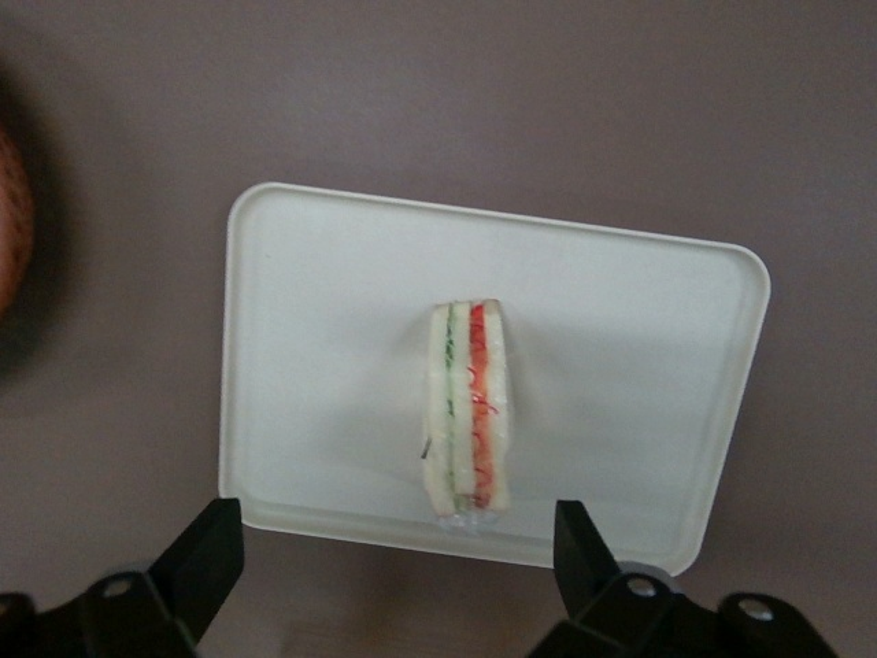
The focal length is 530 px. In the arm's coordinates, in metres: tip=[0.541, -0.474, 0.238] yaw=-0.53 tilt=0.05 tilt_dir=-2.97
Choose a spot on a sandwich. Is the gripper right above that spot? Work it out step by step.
Sandwich: pixel (466, 414)
Going straight down, the gripper lands at: (434, 355)
Error right in the picture ≈ 0.021 m
Error up in the picture ≈ -0.030 m
Picture right, in the arm's axes = (cos(yaw), sin(yaw)) = (cos(-0.53), sin(-0.53)) = (0.863, -0.506)
Picture up, in the arm's axes = (-sin(yaw), cos(yaw)) = (0.506, 0.863)
Move = error right · picture right + error up · picture up = 0.021 · (0.863, -0.506) + (-0.030) · (0.506, 0.863) = (0.003, -0.037) m
Target = tip + move = (0.541, -0.474) + (0.003, -0.037) = (0.544, -0.511) m
Distance to move = √(0.003² + (-0.037)²) = 0.037 m
Lined up (within 0.02 m)? 0.037 ≥ 0.02, so no
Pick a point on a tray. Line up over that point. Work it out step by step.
Tray: pixel (315, 344)
Going straight down, the gripper lands at: (434, 355)
Error right in the picture ≈ -0.089 m
Error up in the picture ≈ 0.000 m
Picture right, in the arm's axes = (cos(yaw), sin(yaw)) = (cos(-0.53), sin(-0.53)) = (0.863, -0.506)
Picture up, in the arm's axes = (-sin(yaw), cos(yaw)) = (0.506, 0.863)
Move = error right · picture right + error up · picture up = -0.089 · (0.863, -0.506) + 0.000 · (0.506, 0.863) = (-0.077, 0.045) m
Target = tip + move = (0.541, -0.474) + (-0.077, 0.045) = (0.464, -0.429) m
Distance to move = √((-0.077)² + 0.045²) = 0.089 m
Lined up already (within 0.02 m)? 0.089 ≥ 0.02, so no
